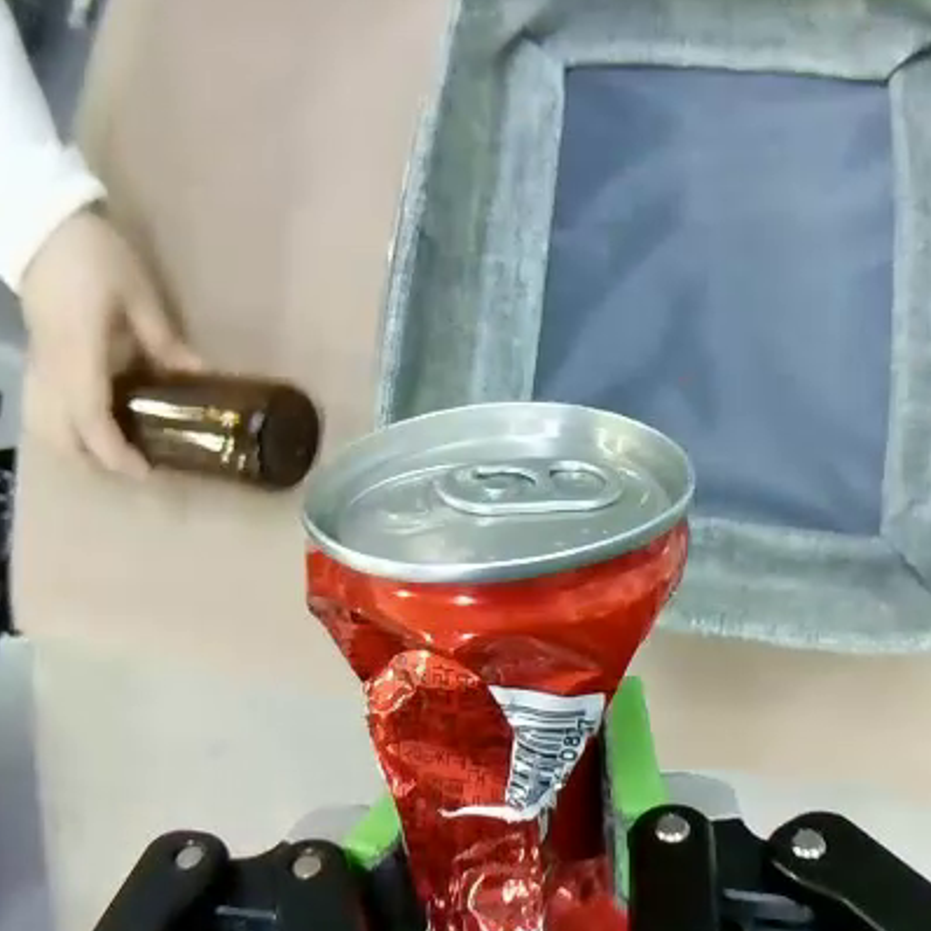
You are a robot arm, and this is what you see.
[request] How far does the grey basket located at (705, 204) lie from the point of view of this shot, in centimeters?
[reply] 35.4 cm
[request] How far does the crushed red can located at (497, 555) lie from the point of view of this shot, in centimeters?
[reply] 10.6 cm
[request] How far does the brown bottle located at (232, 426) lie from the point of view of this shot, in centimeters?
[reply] 38.9 cm
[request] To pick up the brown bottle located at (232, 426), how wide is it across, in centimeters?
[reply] 5.0 cm
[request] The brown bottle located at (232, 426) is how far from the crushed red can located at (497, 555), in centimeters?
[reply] 31.5 cm
